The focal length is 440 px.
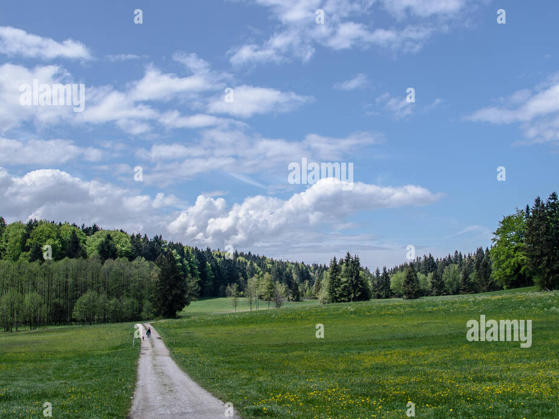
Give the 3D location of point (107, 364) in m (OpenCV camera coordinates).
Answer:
(-10.47, 9.55, 28.37)

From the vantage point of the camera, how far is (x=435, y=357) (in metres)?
26.5

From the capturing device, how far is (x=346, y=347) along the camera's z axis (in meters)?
34.2

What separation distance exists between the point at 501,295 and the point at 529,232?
13.2m

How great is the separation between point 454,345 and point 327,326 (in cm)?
2501

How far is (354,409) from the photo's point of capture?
13768 mm

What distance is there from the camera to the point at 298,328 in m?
55.2

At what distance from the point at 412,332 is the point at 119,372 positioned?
27.8 m

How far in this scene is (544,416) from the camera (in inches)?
451

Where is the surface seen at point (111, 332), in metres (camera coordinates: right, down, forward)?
(-23.09, 17.13, 64.04)

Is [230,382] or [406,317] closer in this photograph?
[230,382]

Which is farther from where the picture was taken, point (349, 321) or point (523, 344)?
point (349, 321)

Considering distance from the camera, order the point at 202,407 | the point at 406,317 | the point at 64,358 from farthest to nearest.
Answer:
the point at 406,317 > the point at 64,358 > the point at 202,407

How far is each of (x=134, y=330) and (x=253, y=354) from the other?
116ft

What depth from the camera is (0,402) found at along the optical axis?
17.2 metres

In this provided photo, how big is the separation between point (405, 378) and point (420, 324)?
1207 inches

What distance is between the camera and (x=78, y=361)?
3118cm

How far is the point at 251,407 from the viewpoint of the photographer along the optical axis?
14.3 m

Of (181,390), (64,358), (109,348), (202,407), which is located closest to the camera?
(202,407)

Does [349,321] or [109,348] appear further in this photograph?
[349,321]

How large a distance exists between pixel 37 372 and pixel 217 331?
106ft

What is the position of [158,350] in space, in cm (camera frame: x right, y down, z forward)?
(-972, 1148, 3706)

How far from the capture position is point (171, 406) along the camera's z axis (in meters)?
15.5
